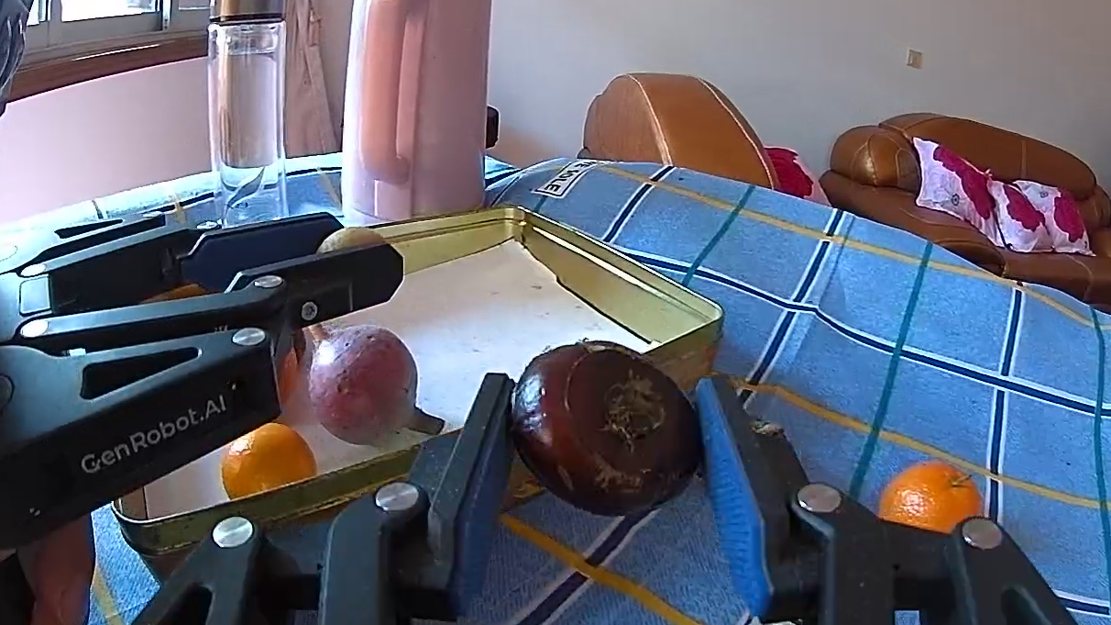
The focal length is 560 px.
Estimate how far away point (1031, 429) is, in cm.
25.1
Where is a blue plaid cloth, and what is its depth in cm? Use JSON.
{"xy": [1009, 347], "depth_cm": 29.4}
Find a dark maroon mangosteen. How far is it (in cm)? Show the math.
Position in the image: (603, 425)
Opposite edges: (522, 374), (686, 484)
Size in pixels = √((686 − 522)² + (484 − 374)²) = 197 px
True size ≈ 3.9 cm
Depth = focal length × true size / size in pixels = 560 × 3.9 / 197 = 11.1 cm
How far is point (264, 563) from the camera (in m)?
0.061
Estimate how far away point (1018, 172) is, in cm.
234.4
